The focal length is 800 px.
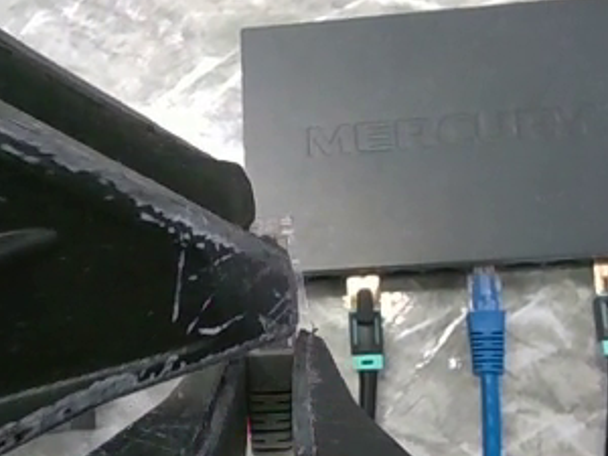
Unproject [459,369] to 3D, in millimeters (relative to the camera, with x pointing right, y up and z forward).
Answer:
(58, -53, 297)

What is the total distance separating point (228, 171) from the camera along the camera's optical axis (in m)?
0.139

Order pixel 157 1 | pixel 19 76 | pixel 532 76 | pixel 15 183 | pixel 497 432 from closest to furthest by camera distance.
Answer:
pixel 15 183
pixel 19 76
pixel 497 432
pixel 532 76
pixel 157 1

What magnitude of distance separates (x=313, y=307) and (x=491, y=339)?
0.069 m

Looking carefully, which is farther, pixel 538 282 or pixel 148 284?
pixel 538 282

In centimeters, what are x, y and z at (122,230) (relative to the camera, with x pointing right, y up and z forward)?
(-2.2, 0.0, 9.7)

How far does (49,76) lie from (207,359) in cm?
5.1

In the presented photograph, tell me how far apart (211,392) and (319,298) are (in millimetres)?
199

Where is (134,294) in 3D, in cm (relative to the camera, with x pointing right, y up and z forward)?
(-2.1, -0.8, 10.1)

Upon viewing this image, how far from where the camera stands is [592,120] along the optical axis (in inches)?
11.39

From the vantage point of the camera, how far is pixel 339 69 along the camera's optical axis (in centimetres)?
30.5

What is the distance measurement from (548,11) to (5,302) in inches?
10.19

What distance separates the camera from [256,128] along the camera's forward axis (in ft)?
0.993

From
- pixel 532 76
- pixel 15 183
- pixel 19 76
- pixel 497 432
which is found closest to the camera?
pixel 15 183

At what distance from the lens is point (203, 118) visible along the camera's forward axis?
0.334 m

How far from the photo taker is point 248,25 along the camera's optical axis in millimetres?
342

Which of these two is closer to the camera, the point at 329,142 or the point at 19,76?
the point at 19,76

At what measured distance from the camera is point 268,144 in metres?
0.300

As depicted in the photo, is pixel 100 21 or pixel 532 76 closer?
pixel 532 76

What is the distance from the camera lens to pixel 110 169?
0.096 metres

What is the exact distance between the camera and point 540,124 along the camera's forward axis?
0.954 feet

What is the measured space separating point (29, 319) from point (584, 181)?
23.1 cm

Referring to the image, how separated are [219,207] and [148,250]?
4.1 cm
